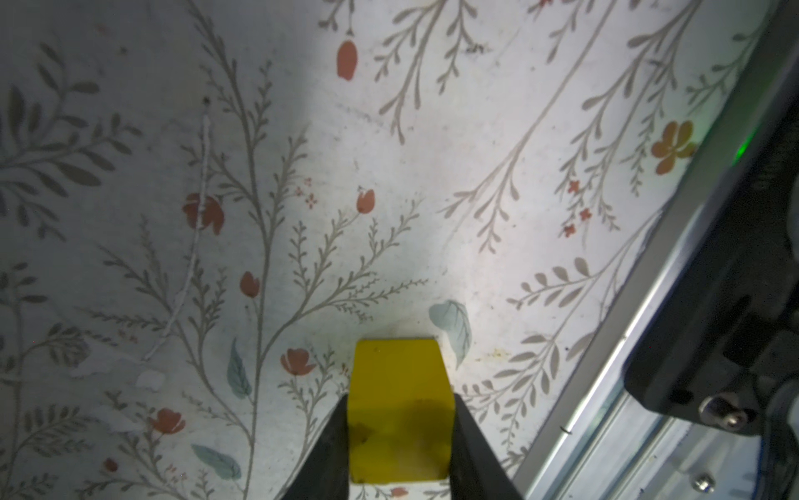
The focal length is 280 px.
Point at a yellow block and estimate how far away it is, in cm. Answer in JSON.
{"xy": [400, 403], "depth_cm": 7.8}
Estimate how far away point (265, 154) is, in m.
0.084
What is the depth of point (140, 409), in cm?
10.6
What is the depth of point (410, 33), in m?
0.077
